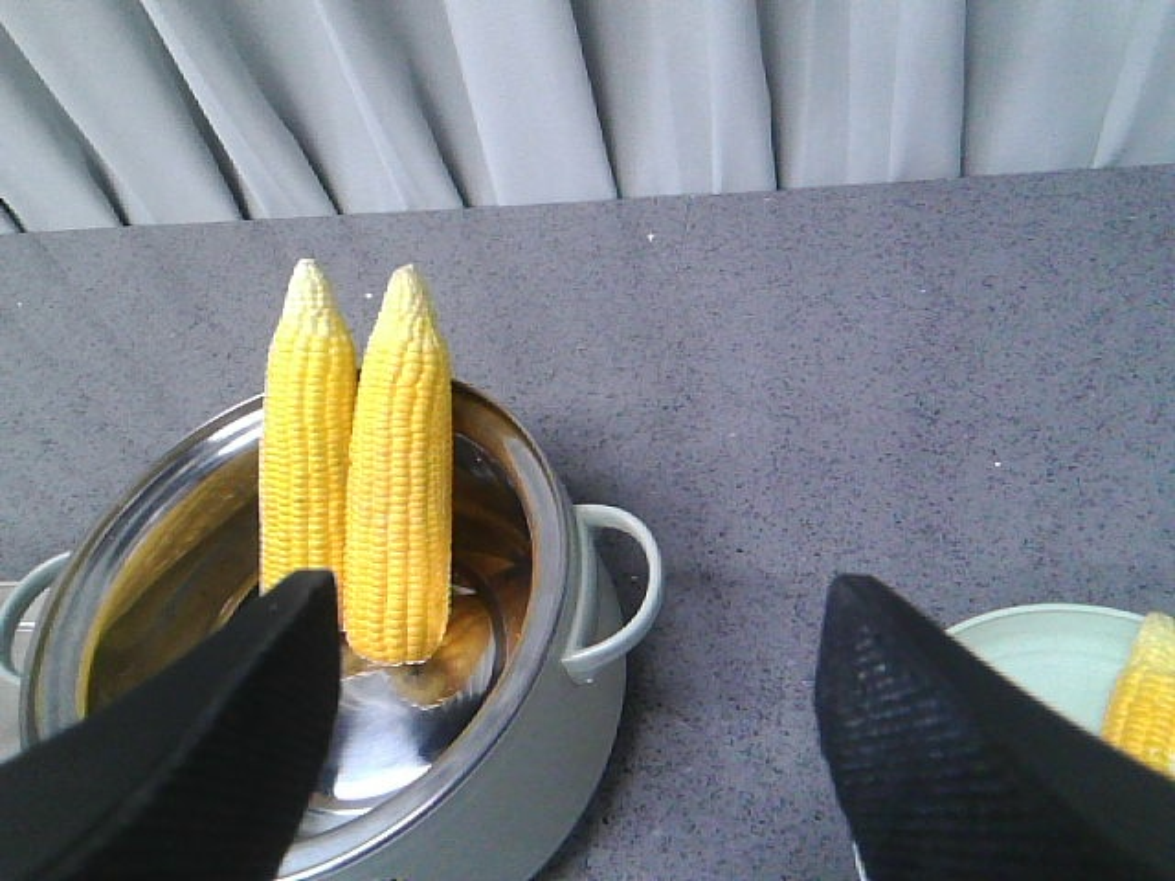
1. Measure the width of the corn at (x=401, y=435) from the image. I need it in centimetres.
about 4.5 cm
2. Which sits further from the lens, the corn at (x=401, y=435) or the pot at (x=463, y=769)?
the corn
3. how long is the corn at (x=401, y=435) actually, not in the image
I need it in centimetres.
about 17.8 cm
